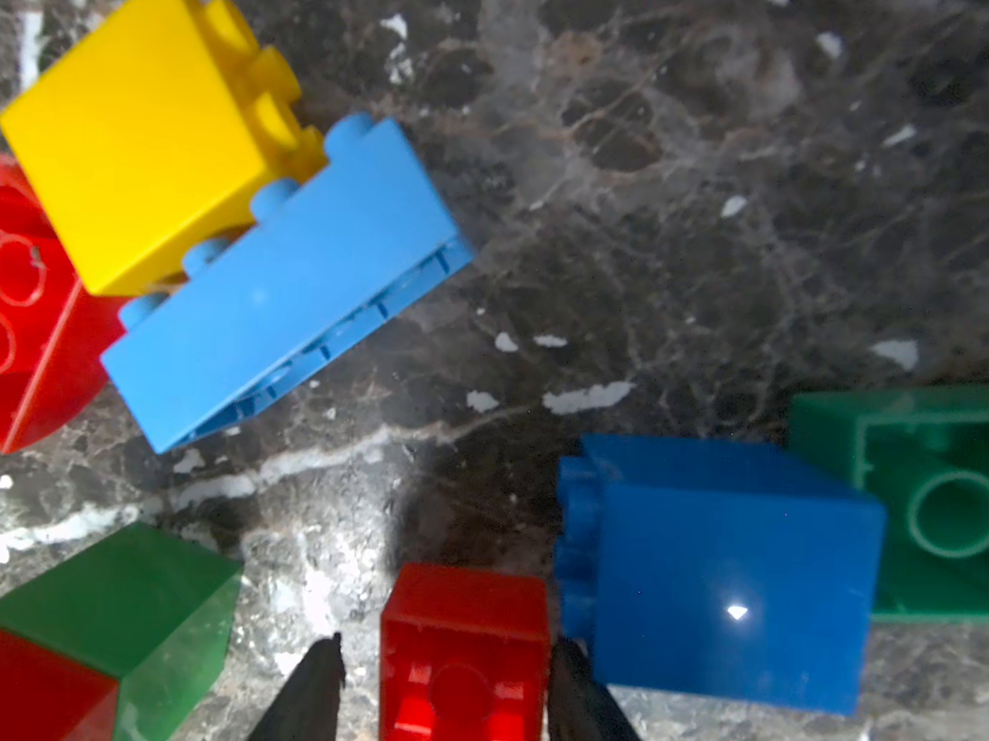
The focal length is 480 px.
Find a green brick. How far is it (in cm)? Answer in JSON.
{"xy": [130, 609], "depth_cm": 9.8}
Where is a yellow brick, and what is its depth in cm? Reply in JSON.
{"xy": [154, 128], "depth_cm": 7.6}
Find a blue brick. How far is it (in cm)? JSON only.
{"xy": [706, 529], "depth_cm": 7.1}
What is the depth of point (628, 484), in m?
0.073
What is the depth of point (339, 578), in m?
0.118
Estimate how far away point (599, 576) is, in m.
0.075
